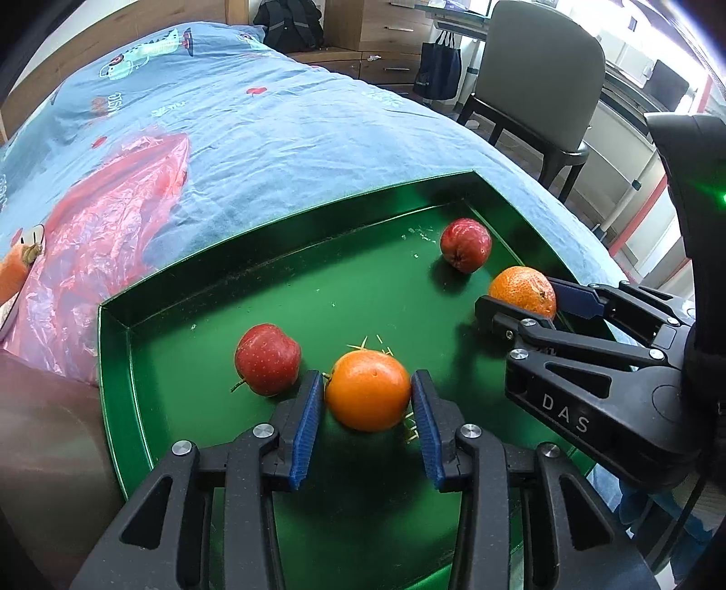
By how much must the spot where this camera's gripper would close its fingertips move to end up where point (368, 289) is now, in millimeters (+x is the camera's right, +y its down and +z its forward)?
(3, -45, 40)

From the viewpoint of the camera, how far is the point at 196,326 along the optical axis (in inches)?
5.89

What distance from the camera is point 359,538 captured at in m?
0.103

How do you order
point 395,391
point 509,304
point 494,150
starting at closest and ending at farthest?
1. point 395,391
2. point 509,304
3. point 494,150

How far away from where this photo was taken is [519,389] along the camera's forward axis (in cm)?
8.6

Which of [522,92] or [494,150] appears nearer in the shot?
[494,150]

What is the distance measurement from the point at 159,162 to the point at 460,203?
12.90 inches

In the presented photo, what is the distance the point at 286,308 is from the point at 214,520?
132mm

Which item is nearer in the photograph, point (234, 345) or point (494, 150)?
point (234, 345)

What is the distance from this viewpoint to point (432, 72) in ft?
3.238

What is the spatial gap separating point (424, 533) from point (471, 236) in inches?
6.80

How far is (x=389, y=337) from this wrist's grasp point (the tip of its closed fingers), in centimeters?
3.4

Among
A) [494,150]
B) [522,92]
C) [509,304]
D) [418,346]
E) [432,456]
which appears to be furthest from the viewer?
[522,92]

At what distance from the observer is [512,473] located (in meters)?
0.060

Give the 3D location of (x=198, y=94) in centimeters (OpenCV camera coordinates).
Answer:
(-35.0, -44.6, 37.6)

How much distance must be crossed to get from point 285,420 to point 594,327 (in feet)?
0.653

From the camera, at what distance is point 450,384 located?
5.73 inches

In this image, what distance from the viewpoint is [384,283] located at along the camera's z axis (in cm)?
17.4

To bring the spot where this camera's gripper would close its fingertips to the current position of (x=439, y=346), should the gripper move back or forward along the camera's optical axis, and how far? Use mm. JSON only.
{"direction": "forward", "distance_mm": 25}

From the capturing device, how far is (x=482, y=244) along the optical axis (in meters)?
0.161

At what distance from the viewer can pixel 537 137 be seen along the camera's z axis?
0.613 metres

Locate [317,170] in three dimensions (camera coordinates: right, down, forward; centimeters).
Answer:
(-4.1, -11.9, 22.1)

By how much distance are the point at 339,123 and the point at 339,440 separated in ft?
1.056

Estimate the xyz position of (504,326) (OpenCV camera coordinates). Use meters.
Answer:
(0.070, 0.010, 0.126)

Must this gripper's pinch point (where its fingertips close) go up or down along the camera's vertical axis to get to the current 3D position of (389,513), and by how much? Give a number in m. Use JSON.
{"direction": "down", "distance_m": 0.068}

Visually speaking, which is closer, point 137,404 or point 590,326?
point 137,404

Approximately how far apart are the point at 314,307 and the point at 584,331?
0.190 meters
